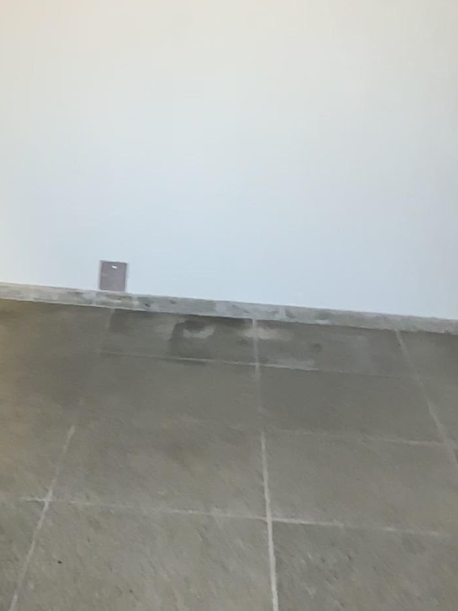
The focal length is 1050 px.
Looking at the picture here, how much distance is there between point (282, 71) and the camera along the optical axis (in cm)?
477

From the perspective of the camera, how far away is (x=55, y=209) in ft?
16.2

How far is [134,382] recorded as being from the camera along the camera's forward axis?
415 cm

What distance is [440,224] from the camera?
195 inches

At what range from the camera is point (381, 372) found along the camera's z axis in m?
4.47

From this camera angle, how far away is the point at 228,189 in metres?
4.92

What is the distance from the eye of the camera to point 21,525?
3.00 m

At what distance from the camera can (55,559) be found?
2845 mm

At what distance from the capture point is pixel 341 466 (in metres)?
3.60

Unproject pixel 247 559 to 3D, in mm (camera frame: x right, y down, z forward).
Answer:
(55, 729, 2953)
